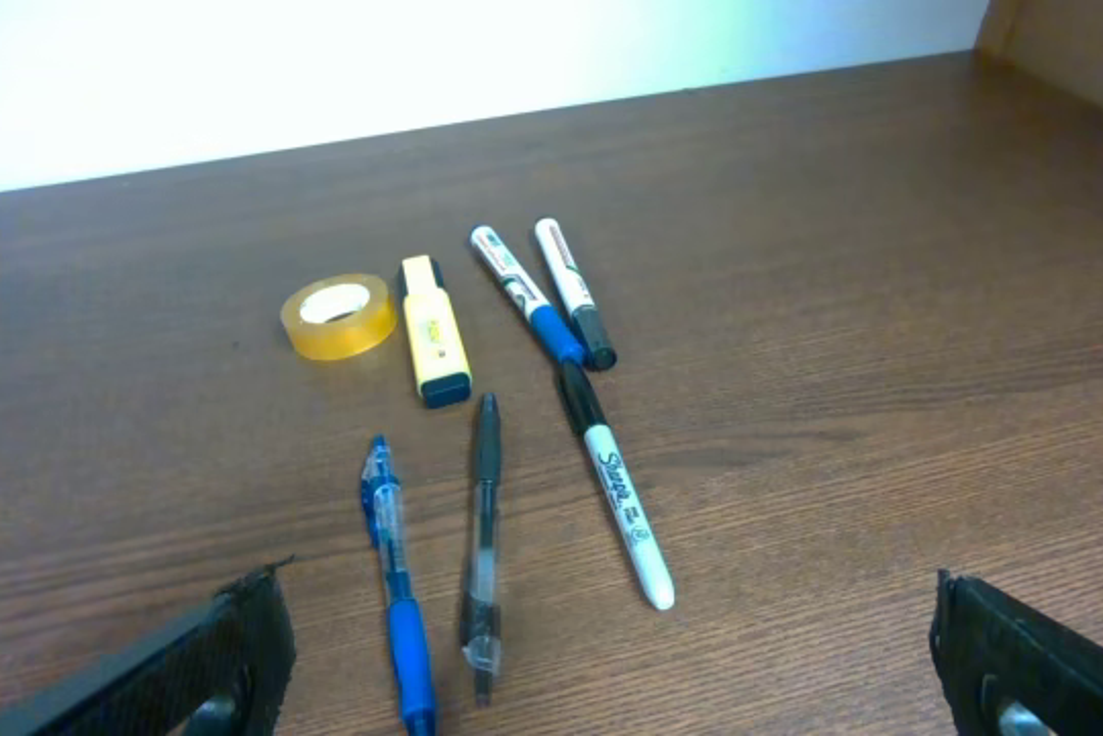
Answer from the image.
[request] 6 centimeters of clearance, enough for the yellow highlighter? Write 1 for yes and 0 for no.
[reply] 1
